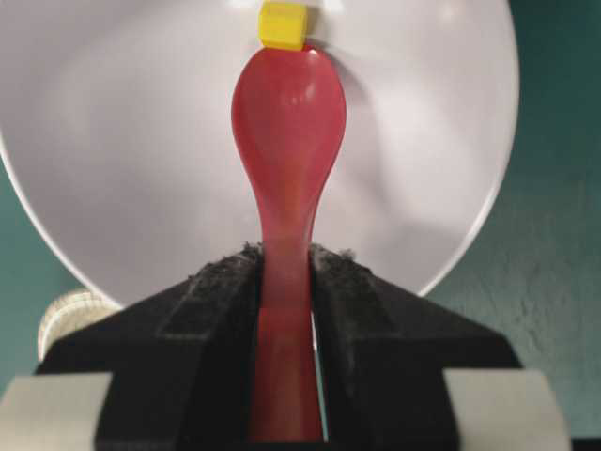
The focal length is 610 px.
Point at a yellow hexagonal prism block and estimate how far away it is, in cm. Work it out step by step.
Position in the image: (280, 24)
Edge pixels: (258, 25), (307, 25)
Size in pixels = 307 − 258 = 49 px
Physical size ≈ 1.5 cm
Depth = focal length × physical size ÷ size in pixels = 610 × 1.5 ÷ 49 = 18.7 cm
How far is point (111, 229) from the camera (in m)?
0.204
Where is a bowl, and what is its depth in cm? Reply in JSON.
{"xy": [114, 151], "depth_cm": 20.8}
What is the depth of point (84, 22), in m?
0.190
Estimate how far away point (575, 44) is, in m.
0.211
